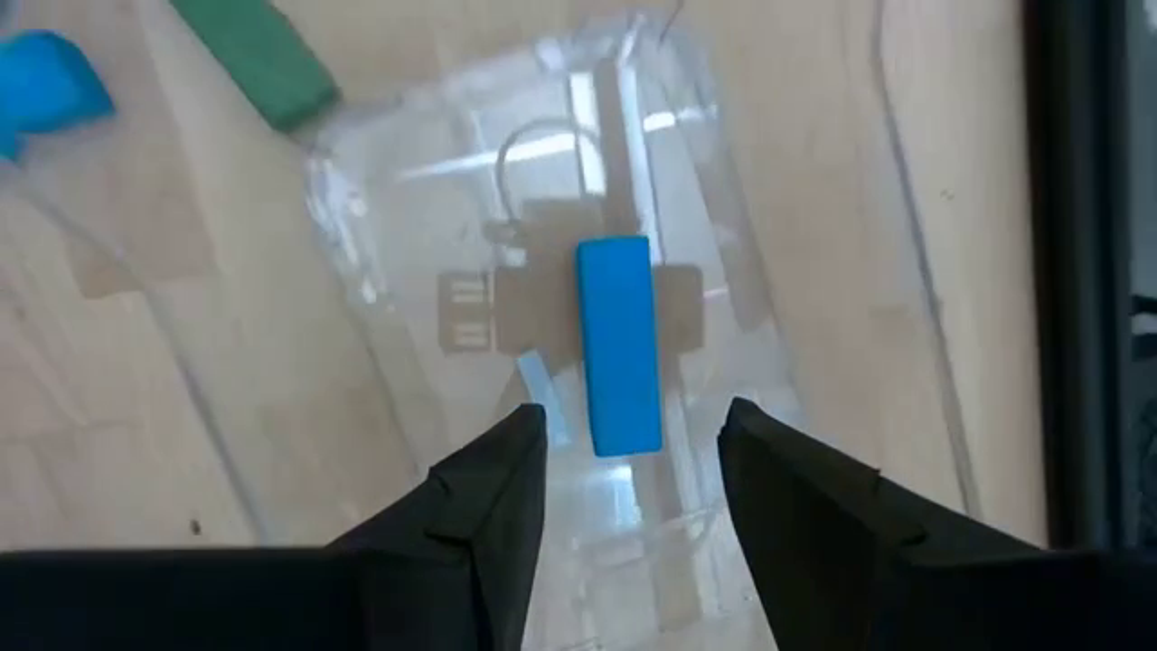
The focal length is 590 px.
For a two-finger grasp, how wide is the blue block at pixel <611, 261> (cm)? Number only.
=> 2
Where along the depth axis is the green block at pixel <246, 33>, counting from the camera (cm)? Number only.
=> 18
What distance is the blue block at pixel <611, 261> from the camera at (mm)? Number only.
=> 191
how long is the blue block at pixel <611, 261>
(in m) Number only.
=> 0.07
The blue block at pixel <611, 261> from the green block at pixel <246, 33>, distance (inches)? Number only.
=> 5
